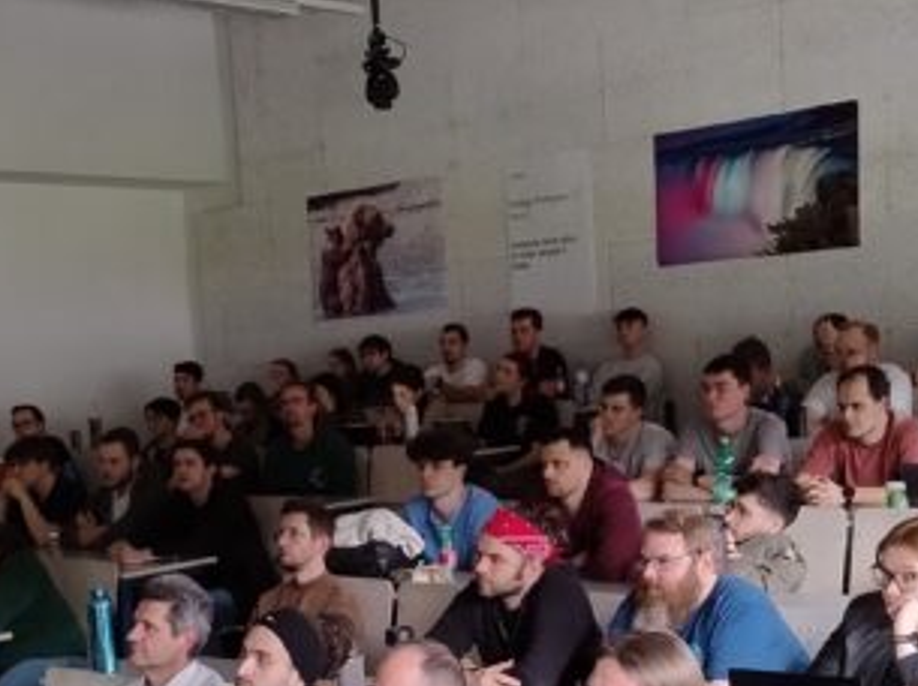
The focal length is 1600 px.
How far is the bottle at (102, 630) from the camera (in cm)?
512.9
